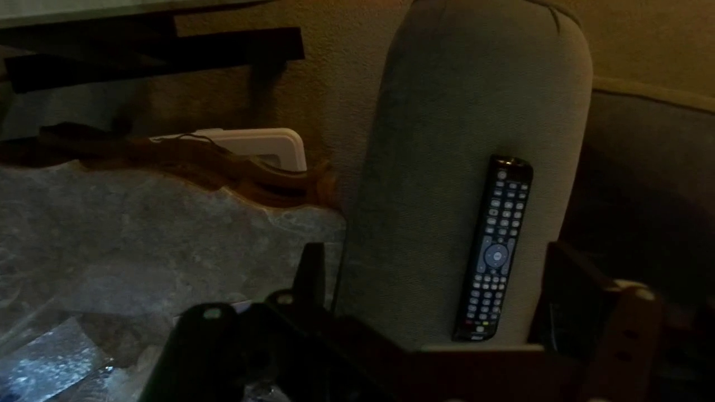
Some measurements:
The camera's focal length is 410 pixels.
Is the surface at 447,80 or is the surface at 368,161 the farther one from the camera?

surface at 368,161

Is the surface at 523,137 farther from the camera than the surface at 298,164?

No

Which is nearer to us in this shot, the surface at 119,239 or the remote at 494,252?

remote at 494,252

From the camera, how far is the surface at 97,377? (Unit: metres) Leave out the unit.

0.576

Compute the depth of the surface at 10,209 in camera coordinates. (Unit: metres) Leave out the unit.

0.513

